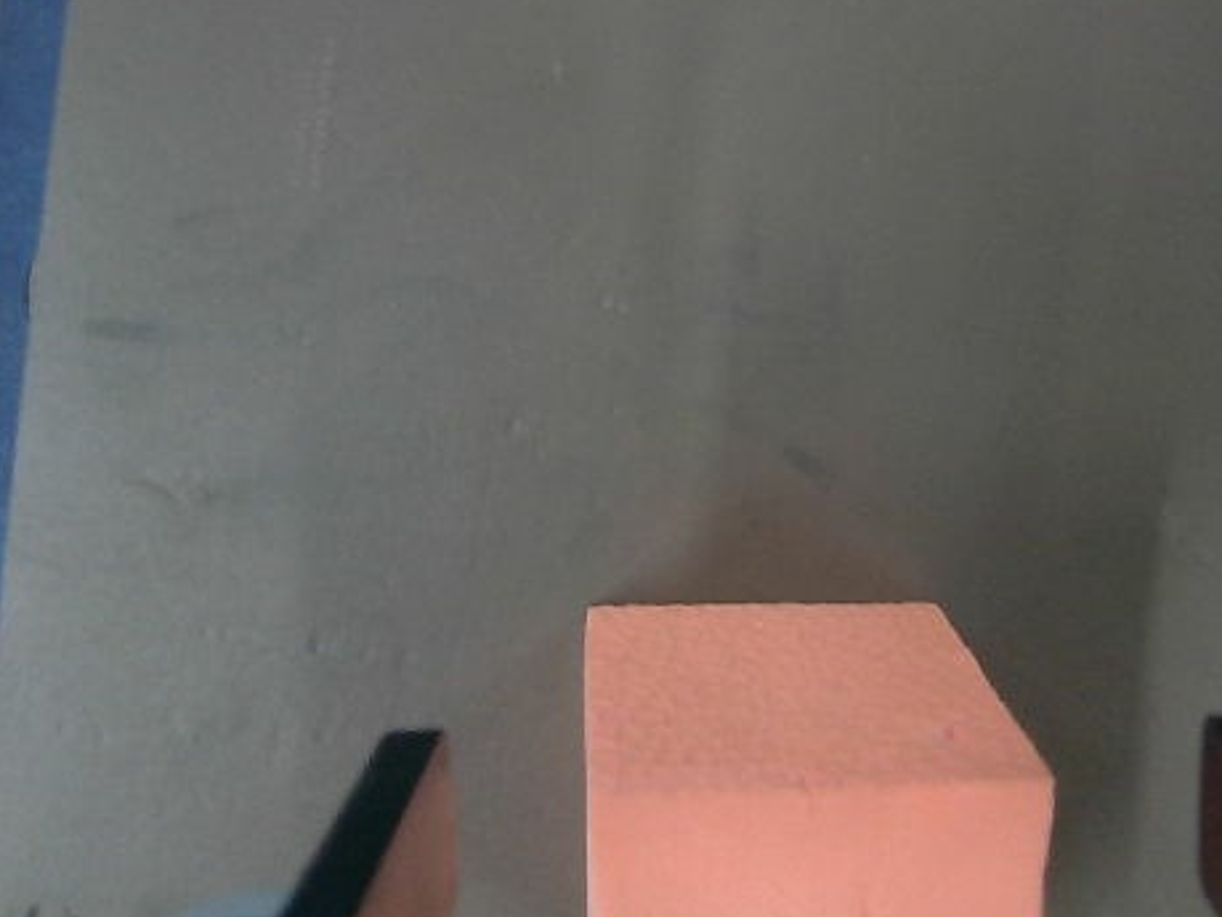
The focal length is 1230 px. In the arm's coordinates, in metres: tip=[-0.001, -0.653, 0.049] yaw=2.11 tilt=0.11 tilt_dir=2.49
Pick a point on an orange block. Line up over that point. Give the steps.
Orange block: at (811, 769)
Where the gripper would land: (817, 752)
Error right in the picture ≈ -0.001 m
Error up in the picture ≈ 0.000 m
Picture right, in the arm's axes = (cos(yaw), sin(yaw)) = (cos(2.11), sin(2.11)) = (-0.513, 0.858)
Picture up, in the arm's axes = (-sin(yaw), cos(yaw)) = (-0.858, -0.513)
Move = error right × picture right + error up × picture up = -0.001 × (-0.513, 0.858) + 0.000 × (-0.858, -0.513) = (0.001, -0.001) m
Goal = tip + move = (-0.001, -0.653) + (0.001, -0.001) = (0.000, -0.654) m
Distance to move = √(0.001² + (-0.001)²) = 0.001 m
Already lined up (within 0.02 m)? 0.001 < 0.02, so yes
